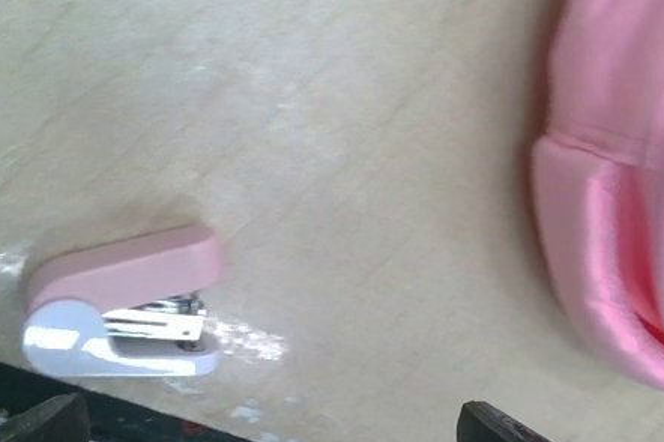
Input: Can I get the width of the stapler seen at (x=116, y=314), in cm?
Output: About 5.5 centimeters across.
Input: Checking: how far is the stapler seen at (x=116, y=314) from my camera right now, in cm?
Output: Maybe 20.6 centimeters.
